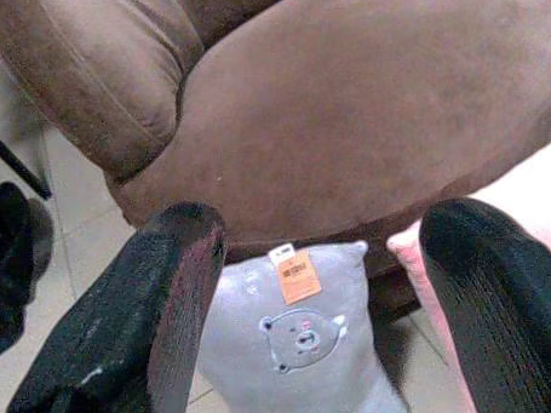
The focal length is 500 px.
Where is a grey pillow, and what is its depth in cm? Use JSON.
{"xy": [305, 374], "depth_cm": 58.0}
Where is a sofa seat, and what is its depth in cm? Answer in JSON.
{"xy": [378, 107], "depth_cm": 63.8}
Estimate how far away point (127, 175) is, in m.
0.74
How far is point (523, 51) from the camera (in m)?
0.66
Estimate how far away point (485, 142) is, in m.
0.62
